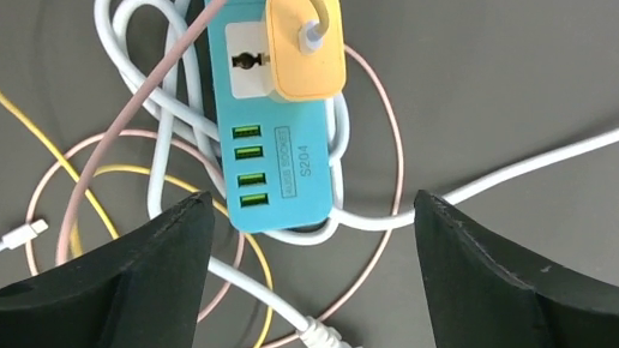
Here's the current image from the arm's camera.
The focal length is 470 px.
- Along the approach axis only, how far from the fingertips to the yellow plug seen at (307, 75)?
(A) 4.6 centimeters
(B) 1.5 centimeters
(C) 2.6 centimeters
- (A) 4.6 centimeters
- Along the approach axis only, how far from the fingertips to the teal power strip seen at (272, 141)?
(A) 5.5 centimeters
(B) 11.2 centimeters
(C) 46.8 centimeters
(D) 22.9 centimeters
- (A) 5.5 centimeters
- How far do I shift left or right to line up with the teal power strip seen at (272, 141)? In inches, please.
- 0.7 inches to the left.
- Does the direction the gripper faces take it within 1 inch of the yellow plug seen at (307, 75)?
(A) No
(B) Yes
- (B) Yes
